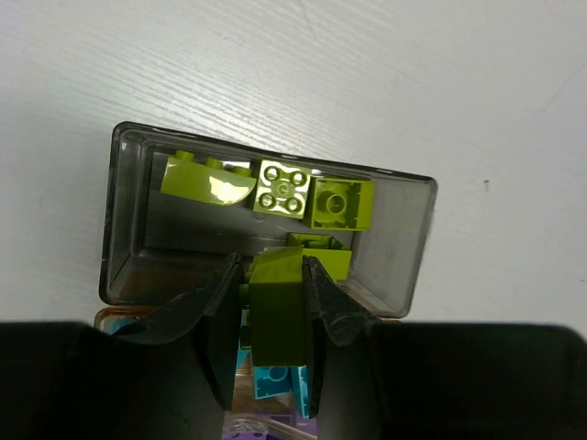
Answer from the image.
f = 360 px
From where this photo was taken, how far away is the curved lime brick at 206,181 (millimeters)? About 188 mm.
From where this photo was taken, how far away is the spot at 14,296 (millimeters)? About 207 mm.
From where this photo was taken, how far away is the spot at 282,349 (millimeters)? About 127 mm.
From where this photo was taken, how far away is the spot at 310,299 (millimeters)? About 97 mm.
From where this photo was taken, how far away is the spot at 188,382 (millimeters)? About 63 mm.
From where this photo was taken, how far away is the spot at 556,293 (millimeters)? About 321 mm.
